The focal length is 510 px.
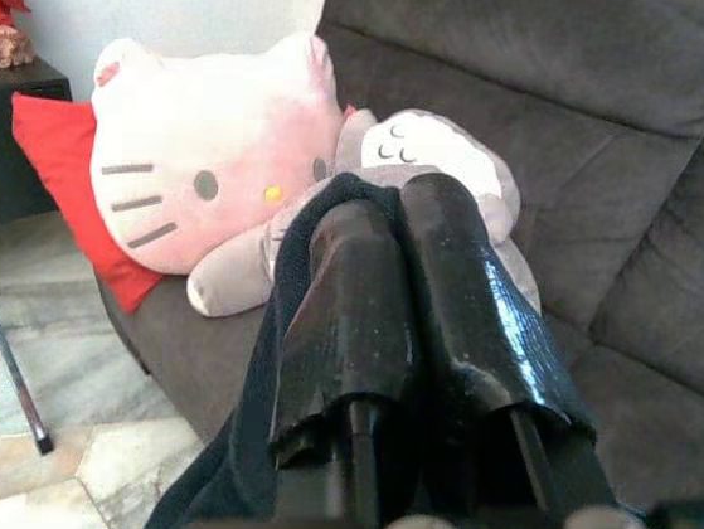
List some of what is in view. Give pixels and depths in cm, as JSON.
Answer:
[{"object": "cloth", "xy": [281, 286], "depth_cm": 10.0}]

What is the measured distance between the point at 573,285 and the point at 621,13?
0.43 metres

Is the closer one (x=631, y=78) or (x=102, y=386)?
(x=631, y=78)

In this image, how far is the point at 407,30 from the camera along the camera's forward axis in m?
1.00

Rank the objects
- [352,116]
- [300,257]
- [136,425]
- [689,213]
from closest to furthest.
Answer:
[300,257]
[689,213]
[352,116]
[136,425]

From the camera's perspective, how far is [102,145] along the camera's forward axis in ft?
2.36

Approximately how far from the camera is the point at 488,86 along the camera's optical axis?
89.4cm

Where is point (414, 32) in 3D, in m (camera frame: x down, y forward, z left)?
(-0.454, 0.982, -0.123)

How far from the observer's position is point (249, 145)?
761 mm

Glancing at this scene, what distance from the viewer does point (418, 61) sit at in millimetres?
984

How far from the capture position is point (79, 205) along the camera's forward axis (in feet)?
2.61

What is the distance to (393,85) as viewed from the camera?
1.00 m

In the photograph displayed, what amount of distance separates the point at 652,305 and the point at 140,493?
949mm

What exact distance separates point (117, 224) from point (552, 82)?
710 millimetres

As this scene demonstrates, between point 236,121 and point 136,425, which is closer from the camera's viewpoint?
point 236,121

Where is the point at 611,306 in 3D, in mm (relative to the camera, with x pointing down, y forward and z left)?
(65, 780, -402)

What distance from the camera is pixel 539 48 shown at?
82.8cm

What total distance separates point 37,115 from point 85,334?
0.68 metres
